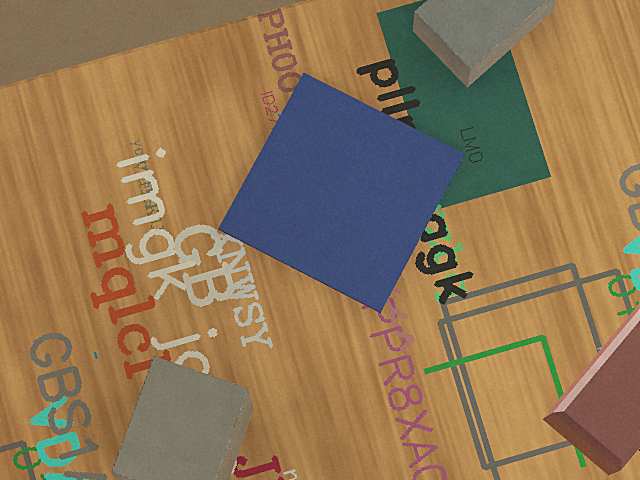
<question>Measured from the camera, is the tile at [341, 192] farther than point [637, 315]? True or false?</question>
<answer>true</answer>
<question>Measured from the camera, is point [285, 0] farther than point [559, 201]? True or false?</question>
<answer>true</answer>
<question>Point [337, 169] — depth? Roughly is fine. Tell me briefly.</question>
<answer>I'd say 110 centimeters.</answer>
<question>What depth does the camera see point [563, 54] at? Roughly is fine. Tell me briefly.</question>
<answer>The camera is 111 centimeters from point [563, 54].</answer>
